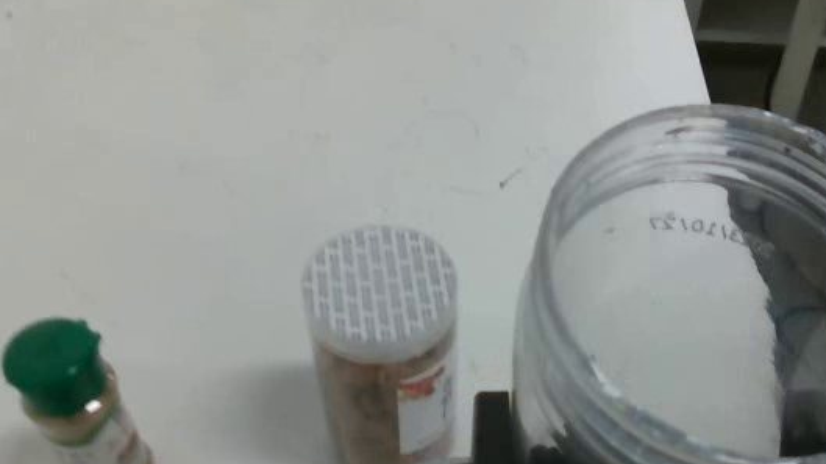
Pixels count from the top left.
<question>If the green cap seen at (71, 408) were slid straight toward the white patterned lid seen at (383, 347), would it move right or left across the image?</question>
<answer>right</answer>
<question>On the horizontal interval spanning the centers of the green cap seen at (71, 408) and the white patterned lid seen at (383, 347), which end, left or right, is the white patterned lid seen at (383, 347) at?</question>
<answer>right</answer>
